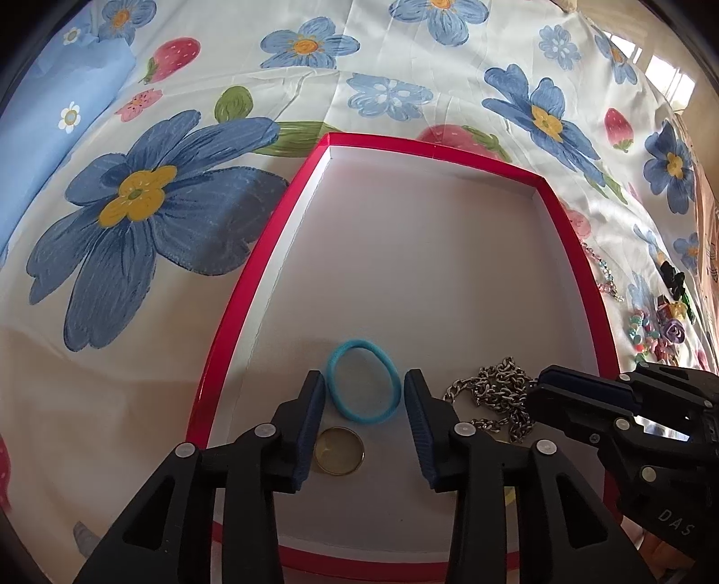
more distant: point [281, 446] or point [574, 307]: point [574, 307]
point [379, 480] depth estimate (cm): 11
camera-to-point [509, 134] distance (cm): 28
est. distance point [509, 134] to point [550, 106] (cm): 24
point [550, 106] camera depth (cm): 34
